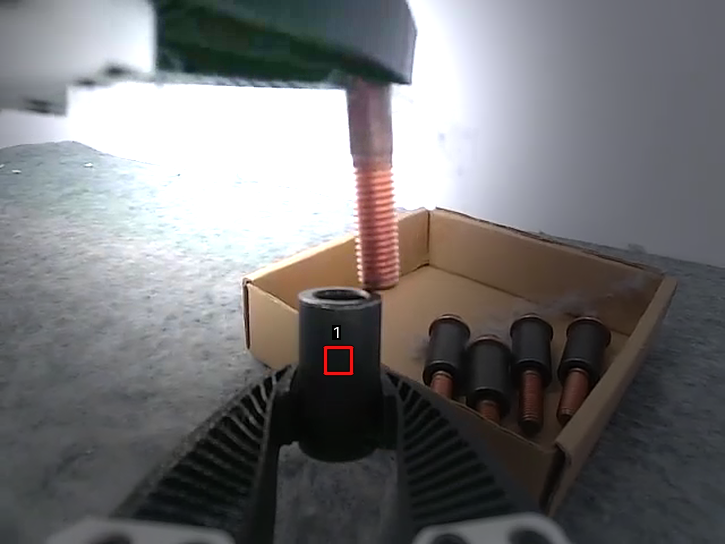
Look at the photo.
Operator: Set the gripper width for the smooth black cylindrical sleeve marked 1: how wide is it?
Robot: 19 mm.
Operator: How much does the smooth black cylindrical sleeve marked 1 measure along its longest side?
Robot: 38 mm.
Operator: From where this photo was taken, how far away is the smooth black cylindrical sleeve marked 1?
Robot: 108 mm.
